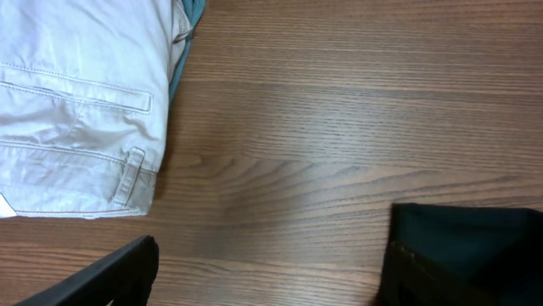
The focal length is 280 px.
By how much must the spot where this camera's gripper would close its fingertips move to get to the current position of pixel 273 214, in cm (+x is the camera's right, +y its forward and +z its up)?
(0.2, 23.4, -3.9)

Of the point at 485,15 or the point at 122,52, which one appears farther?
the point at 485,15

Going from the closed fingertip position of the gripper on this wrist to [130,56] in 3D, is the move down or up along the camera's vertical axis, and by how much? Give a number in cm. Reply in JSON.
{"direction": "up", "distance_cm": 12.3}

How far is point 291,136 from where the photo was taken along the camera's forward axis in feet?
1.074

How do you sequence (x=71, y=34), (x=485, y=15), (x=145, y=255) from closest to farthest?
(x=145, y=255)
(x=71, y=34)
(x=485, y=15)

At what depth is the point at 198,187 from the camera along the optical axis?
33.0 cm

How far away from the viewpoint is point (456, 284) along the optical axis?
0.064m

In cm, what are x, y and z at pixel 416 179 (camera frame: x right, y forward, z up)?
(17.1, 32.5, -3.1)

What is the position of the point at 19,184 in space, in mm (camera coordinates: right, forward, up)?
(-233, 251, -28)

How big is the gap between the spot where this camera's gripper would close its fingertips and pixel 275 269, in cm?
25.7

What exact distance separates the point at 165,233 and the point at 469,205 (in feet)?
1.200

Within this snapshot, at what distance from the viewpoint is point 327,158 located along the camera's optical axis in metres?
0.327

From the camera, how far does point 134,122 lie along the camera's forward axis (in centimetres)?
25.7

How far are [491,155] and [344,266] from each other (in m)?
0.218

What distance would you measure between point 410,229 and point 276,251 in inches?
6.32

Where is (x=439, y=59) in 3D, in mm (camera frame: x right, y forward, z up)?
(198, 323, 112)

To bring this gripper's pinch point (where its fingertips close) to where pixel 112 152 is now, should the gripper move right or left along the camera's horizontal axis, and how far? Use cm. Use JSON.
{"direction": "left", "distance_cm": 14.2}

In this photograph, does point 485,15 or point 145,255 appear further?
point 485,15

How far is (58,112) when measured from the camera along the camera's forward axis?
252 millimetres

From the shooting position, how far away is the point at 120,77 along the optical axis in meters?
0.254

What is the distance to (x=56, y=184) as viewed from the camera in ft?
0.752

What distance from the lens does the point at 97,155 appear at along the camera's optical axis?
9.46 inches

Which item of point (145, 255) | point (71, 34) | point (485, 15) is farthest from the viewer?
point (485, 15)

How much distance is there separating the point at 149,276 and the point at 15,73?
0.892ft

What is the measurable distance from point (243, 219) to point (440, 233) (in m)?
0.235

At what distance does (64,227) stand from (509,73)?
565 millimetres

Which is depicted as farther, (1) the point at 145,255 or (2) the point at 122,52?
(2) the point at 122,52
